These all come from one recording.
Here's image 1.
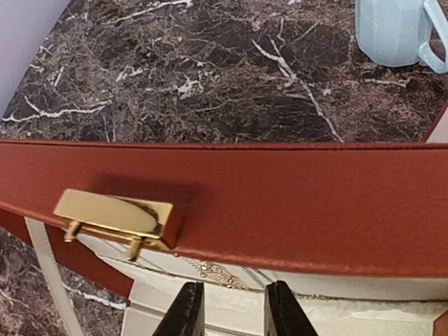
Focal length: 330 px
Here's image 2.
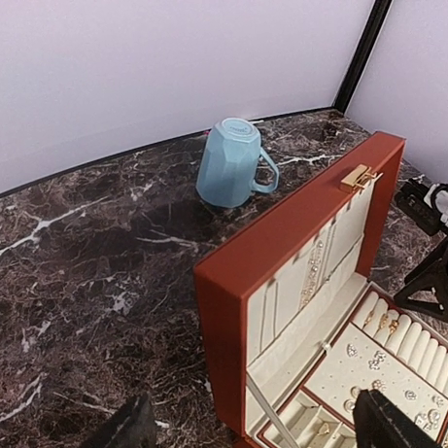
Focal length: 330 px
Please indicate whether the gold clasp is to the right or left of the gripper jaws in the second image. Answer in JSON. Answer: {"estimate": "right"}
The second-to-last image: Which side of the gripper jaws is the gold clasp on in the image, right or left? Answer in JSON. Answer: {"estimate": "left"}
